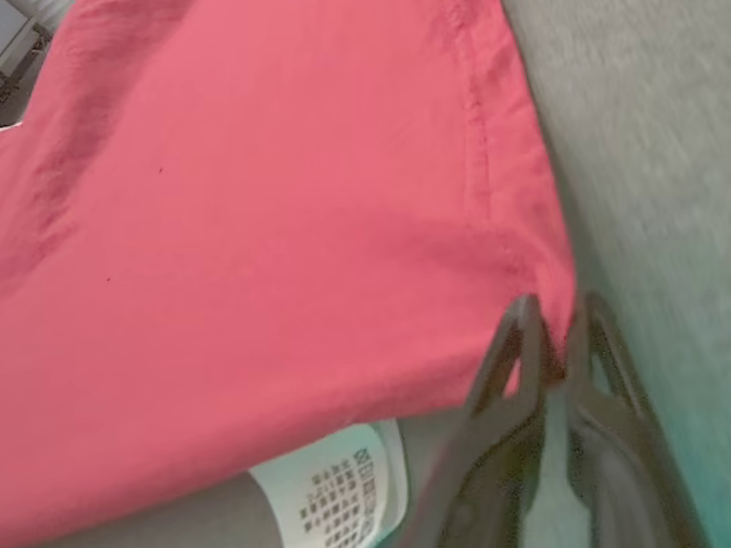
distance camera the point at (x=303, y=195)
Measure in cm.
The point at (x=303, y=195) has a depth from the camera of 17.8 cm.

how far away is the point at (x=432, y=26) from the camera in this shot
Measure in cm.
From where the picture was taken, the point at (x=432, y=26) is about 18.5 cm away.

Which one is farther, camera-wise: the point at (x=285, y=349) or the point at (x=15, y=87)?
Between the point at (x=285, y=349) and the point at (x=15, y=87), the one lying at greater depth is the point at (x=15, y=87).

the camera and the point at (x=191, y=66) less than 10 cm apart? Answer yes or no.
No

Which is farther out, the point at (x=329, y=40) or the point at (x=642, y=26)?
Comparing how far the point at (x=329, y=40) and the point at (x=642, y=26) are from the camera, the farther is the point at (x=329, y=40).

